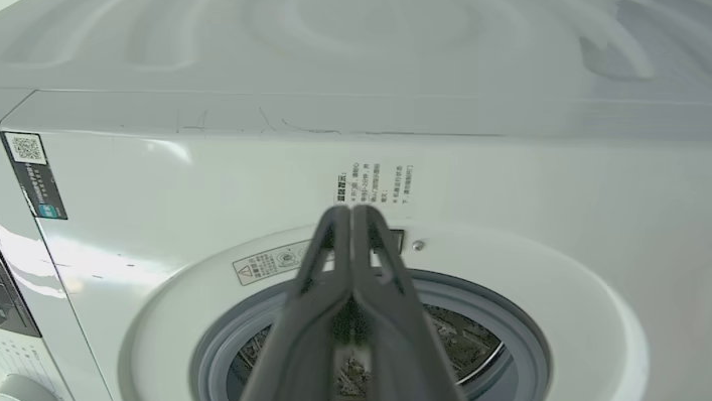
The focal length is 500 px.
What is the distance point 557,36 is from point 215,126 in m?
0.353

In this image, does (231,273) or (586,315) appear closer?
(231,273)

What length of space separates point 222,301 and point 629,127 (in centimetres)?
33.3

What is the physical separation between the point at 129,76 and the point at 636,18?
1.766 feet

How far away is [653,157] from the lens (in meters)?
0.320

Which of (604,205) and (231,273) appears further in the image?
(231,273)

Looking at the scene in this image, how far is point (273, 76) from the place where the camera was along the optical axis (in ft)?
1.219

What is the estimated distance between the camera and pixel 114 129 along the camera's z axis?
0.300 meters

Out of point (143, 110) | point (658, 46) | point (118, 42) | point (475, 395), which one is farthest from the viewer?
point (475, 395)

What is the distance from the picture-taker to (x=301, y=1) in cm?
54.8

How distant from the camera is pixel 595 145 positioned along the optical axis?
1.030 ft

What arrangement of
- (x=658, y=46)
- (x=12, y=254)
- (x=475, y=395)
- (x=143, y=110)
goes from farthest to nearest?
(x=475, y=395)
(x=658, y=46)
(x=12, y=254)
(x=143, y=110)

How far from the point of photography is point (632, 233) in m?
0.355

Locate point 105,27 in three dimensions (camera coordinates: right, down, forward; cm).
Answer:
(-22.6, -15.6, 44.1)

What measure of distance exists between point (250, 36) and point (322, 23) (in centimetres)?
7.8

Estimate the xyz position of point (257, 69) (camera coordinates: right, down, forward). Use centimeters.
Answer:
(-7.6, -10.1, 38.0)

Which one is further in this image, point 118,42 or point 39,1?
point 39,1

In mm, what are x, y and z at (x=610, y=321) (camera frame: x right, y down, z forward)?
(226, 108, 445)

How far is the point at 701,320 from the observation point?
0.416 meters

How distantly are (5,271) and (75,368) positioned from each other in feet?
0.389

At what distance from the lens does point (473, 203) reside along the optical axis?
335 millimetres

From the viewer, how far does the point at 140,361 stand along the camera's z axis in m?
0.451

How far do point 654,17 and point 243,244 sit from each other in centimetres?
52.7
